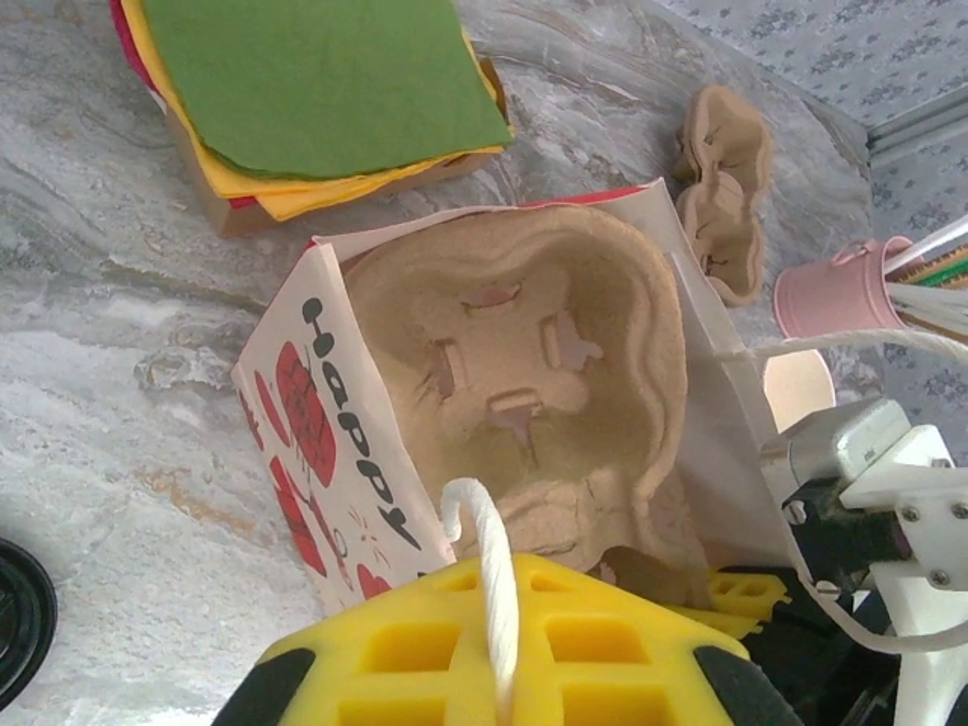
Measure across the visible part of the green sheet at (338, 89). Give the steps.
Real size ≈ 19.5 cm
Edges: (176, 89), (484, 89)
Size in pixels = 484 − 176 = 308 px
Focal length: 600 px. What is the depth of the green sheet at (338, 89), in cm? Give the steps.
Depth = focal length × real size ÷ size in pixels = 600 × 19.5 ÷ 308 = 38.0 cm
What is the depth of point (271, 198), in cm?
31.6
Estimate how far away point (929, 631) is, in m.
0.140
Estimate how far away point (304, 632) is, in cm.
6.6
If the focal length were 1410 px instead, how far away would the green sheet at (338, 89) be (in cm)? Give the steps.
Depth = focal length × real size ÷ size in pixels = 1410 × 19.5 ÷ 308 = 89.3 cm
